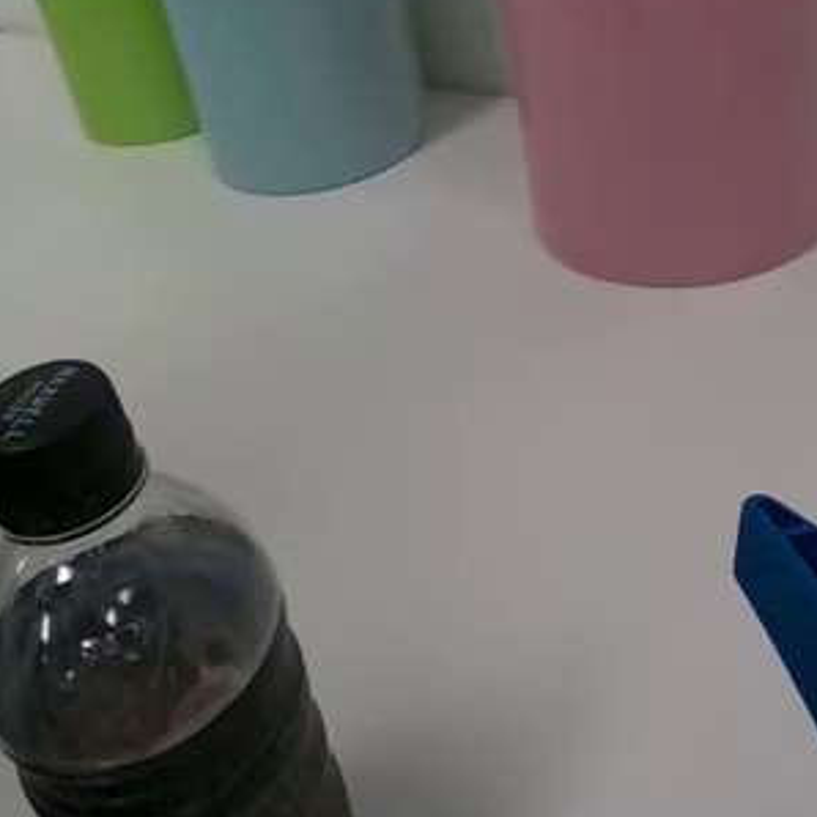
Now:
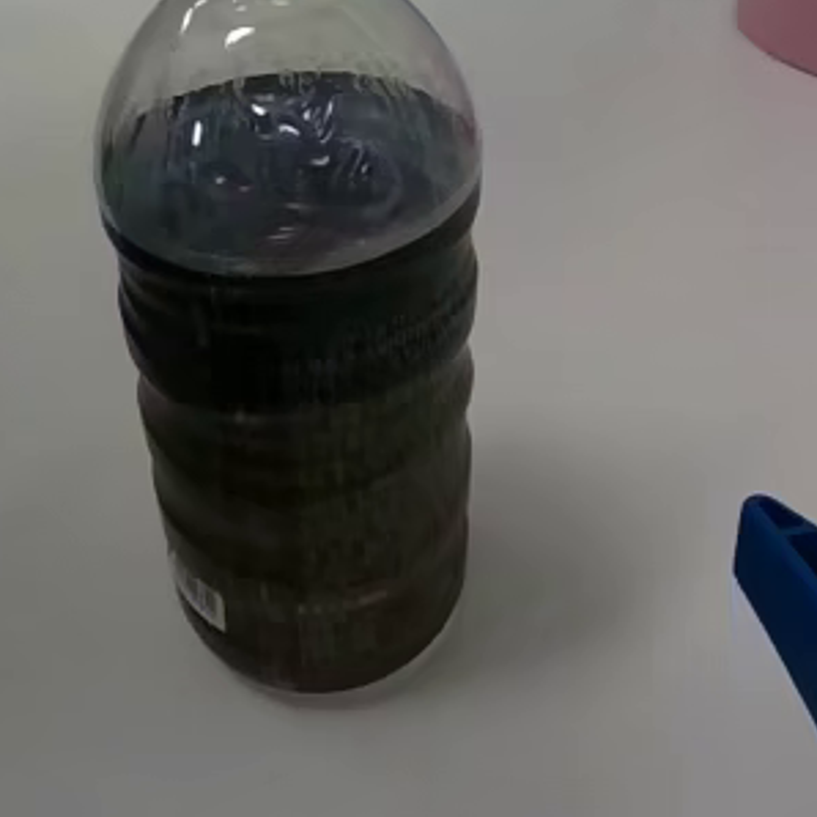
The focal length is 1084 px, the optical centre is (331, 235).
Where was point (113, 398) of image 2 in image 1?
hidden
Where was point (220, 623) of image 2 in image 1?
out of view
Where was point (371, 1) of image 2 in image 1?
[159, 517]
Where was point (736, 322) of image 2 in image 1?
[571, 562]
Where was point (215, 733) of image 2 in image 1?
out of view
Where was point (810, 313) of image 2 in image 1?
[632, 538]
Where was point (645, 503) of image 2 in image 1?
[517, 770]
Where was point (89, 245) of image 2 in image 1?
hidden
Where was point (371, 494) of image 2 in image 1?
out of view
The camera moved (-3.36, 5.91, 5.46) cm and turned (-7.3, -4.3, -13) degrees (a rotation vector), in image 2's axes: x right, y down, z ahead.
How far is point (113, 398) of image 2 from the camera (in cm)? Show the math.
Match in image 1: hidden, so can't triangulate
Depth by eye ≈ 31.5 cm
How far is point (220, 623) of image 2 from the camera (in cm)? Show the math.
Match in image 1: out of view, so can't triangulate
Depth by eye ≈ 22.5 cm
